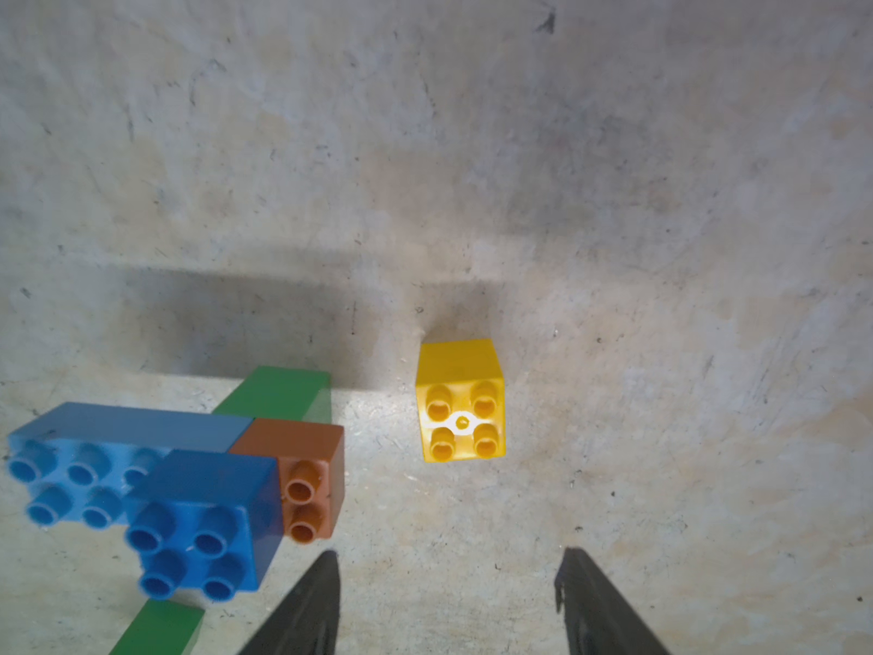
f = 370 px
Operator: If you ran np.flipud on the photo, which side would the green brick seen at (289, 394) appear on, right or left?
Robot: Left.
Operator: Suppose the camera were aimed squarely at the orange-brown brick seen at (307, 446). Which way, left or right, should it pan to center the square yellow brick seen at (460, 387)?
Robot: Right.
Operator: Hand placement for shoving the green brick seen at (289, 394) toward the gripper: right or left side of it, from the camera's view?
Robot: Left.
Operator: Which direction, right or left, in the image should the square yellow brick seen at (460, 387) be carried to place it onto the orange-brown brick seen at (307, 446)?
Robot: Left.
